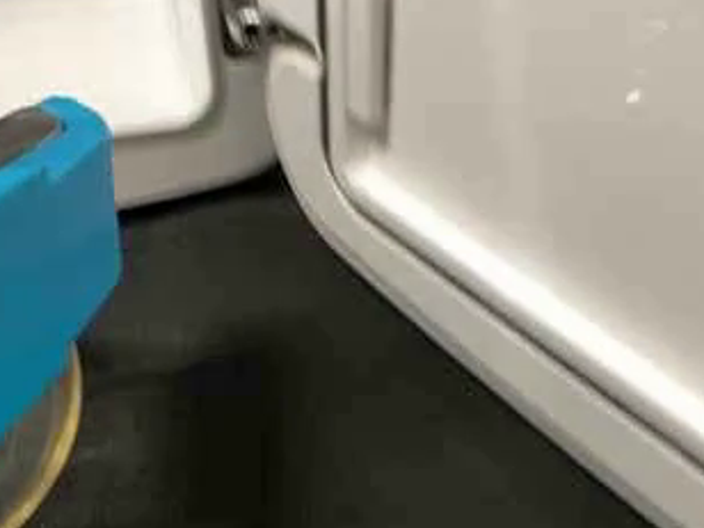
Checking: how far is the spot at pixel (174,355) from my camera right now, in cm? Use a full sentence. From the lens, the spot at pixel (174,355) is about 23.9 cm away.
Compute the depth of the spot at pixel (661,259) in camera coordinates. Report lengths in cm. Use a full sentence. Seen from the camera, the spot at pixel (661,259) lies at a depth of 17.6 cm.
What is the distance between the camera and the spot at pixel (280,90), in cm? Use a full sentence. Seen from the camera, the spot at pixel (280,90) lies at a depth of 26.0 cm.
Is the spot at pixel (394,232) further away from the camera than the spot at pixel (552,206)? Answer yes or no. yes
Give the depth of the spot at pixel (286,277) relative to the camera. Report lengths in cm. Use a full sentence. The image puts the spot at pixel (286,277) at a depth of 25.7 cm.
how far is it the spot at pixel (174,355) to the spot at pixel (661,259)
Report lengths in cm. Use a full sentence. Measured in 3D, the distance from the spot at pixel (174,355) to the spot at pixel (661,259) is 11.8 cm.
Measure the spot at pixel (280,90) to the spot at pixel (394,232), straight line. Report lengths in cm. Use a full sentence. The distance separating the spot at pixel (280,90) and the spot at pixel (394,232) is roughly 5.2 cm.
